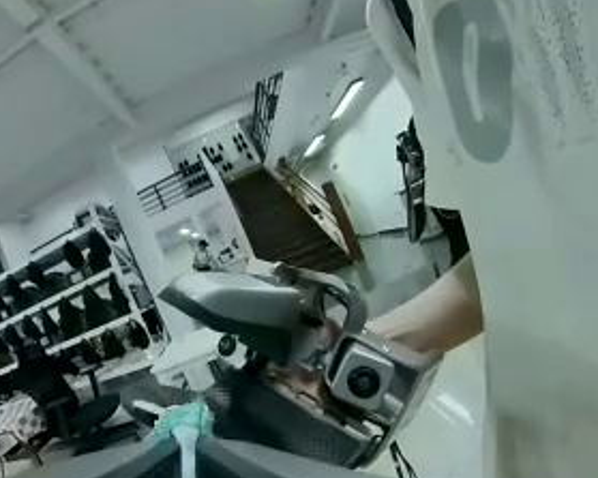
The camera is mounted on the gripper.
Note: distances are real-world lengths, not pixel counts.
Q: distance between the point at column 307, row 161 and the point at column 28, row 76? My estimate is 4.75 metres.
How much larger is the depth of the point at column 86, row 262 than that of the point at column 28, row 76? About 0.69 metres further away.
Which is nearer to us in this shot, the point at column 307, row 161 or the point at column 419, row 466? That would be the point at column 419, row 466.
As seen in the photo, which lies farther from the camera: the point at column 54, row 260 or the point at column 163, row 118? The point at column 163, row 118 is more distant.
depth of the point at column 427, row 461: The point at column 427, row 461 sits about 1.35 metres away.
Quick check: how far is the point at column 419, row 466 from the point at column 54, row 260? It comes to 3.06 metres.
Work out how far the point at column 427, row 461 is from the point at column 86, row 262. 2.80 metres or so.
